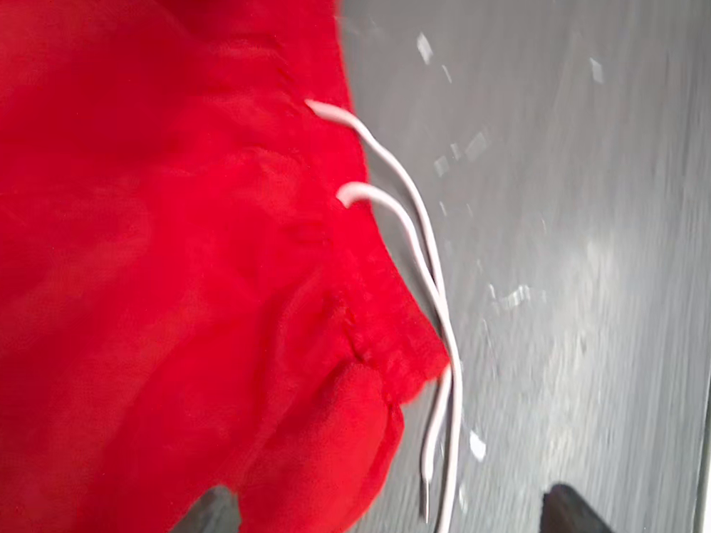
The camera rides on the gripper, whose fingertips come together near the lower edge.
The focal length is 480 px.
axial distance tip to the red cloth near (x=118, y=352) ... 132 mm
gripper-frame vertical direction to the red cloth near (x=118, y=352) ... down
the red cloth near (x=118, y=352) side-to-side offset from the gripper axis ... 128 mm left
